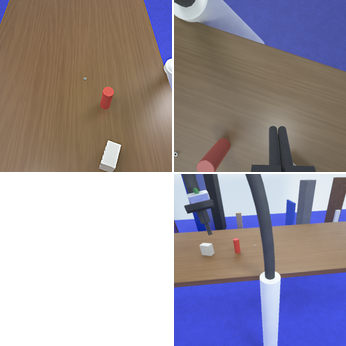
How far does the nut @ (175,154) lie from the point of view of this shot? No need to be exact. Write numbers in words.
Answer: three hundred eighty-eight millimetres
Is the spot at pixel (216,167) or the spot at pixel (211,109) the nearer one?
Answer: the spot at pixel (216,167)
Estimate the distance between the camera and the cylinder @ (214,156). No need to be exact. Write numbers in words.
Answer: two hundred ninety-five millimetres
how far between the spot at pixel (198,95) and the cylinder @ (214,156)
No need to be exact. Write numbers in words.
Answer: one hundred thirty-nine millimetres
